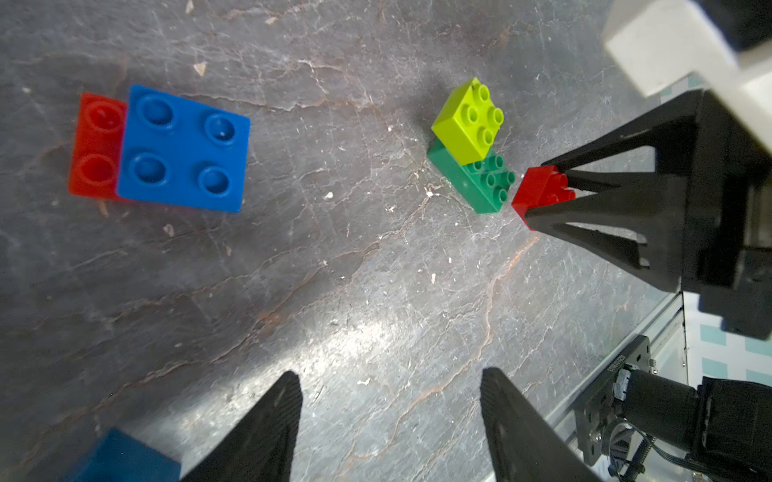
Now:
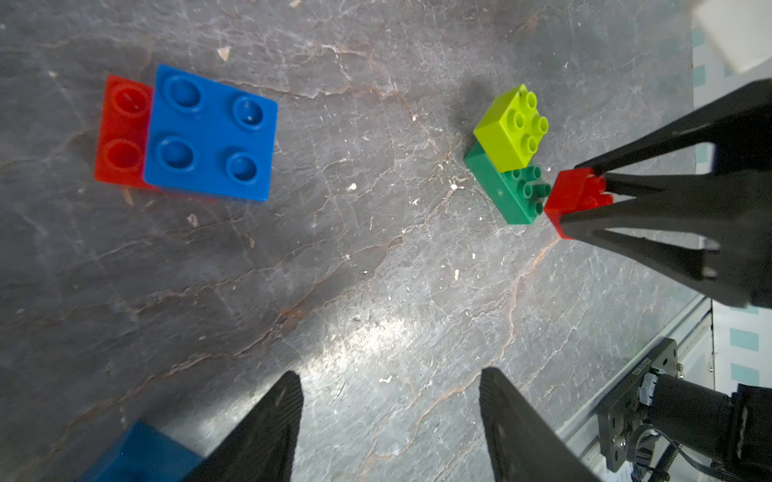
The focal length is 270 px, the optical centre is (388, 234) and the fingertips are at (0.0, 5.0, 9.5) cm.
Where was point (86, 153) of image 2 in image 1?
[61, 166]
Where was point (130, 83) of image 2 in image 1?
[104, 100]
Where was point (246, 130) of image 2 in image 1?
[218, 145]
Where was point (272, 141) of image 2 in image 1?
[244, 155]
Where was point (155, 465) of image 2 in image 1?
[131, 471]
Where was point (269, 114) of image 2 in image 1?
[240, 130]
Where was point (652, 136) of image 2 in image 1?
[605, 138]
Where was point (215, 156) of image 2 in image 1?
[188, 170]
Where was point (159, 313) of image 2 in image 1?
[135, 321]
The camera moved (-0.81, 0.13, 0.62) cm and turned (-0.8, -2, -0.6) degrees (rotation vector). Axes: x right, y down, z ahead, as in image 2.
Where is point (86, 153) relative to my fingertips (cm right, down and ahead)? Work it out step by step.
In image 1: (61, 166)
Lens distortion: small
Corrected for the turn = (61, 166) rotated by (0.8, 2, 0.6) degrees = (83, 162)
Parallax in y = 162 − 153 = 9 px, too small to triangulate
Depth ≈ 9.4 cm
Right of the camera = (x − centre x) × depth ÷ focal length = (86 − 388) × 9.4 ÷ 270 = -10.5 cm
Down from the camera = (y − centre y) × depth ÷ focal length = (153 − 234) × 9.4 ÷ 270 = -2.8 cm
Offset = (right, down, depth) − fingertips = (-10.5, -2.8, 9.4) − (0.0, 5.0, 9.5) = (-10.5, -7.8, -0.1) cm
Would the fingertips close on that exact spot? no
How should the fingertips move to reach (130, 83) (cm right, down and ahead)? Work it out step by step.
In image 1: (104, 100)
Lens distortion: small
Corrected for the turn = (104, 100) rotated by (0.8, 2, 0.6) degrees = (123, 97)
Parallax in y = 97 − 83 = 14 px
Pixels from centre = 97 − 234 = -137 px
Depth = (focal length × move down − pixels from centre × move ahead) ÷ parallax = (270 × 0.13 − (-137) × 0.62) ÷ 14 = (35.1 − (-84.94)) ÷ 14 = 120.04 ÷ 14 = 8.6 cm
Right of the camera ≈ -8.3 cm
Down from the camera ≈ -4.5 cm
Offset = (right, down, depth) − fingertips = (-8.3, -4.5, 8.6) − (0.0, 5.0, 9.5) = (-8.3, -9.5, -0.9) cm
Would the fingertips close on that exact spot? no
